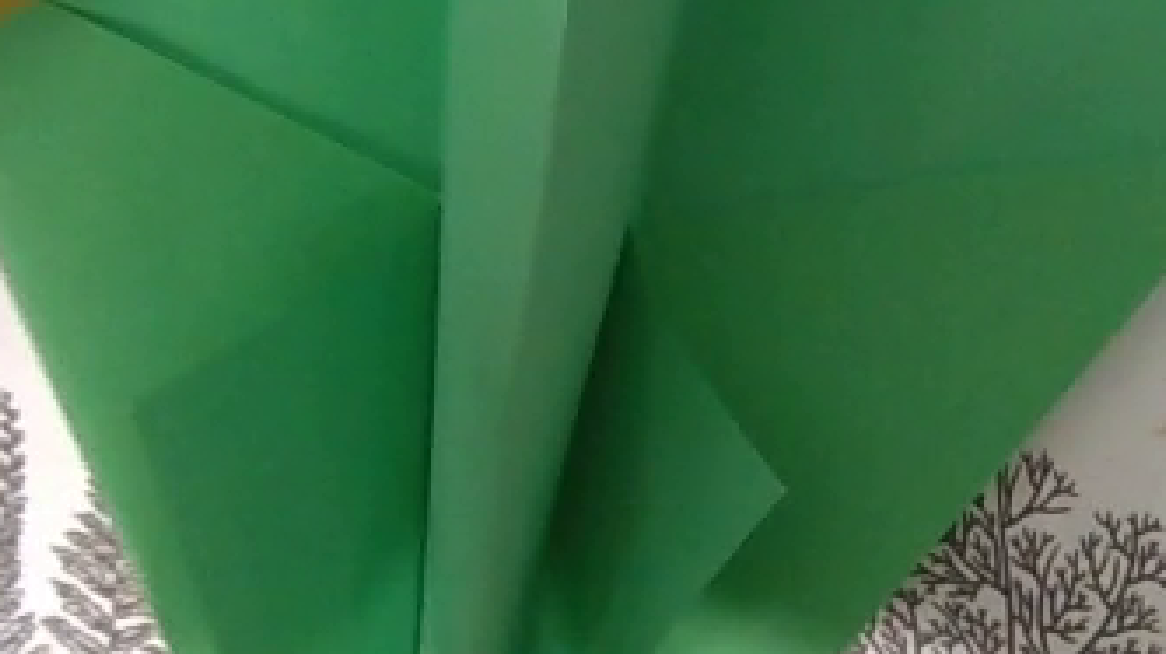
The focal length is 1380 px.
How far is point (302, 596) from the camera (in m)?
0.12
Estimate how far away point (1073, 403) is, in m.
0.12
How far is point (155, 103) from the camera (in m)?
0.11
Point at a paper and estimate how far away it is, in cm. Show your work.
Location: (894, 148)
Edge pixels: (12, 279), (1153, 279)
Span in the image = 1153 - 12 = 1141 px
Actual span ~ 9.4 cm
Depth = focal length * actual span / span in the image = 1380 * 9.4 / 1141 = 11.4 cm
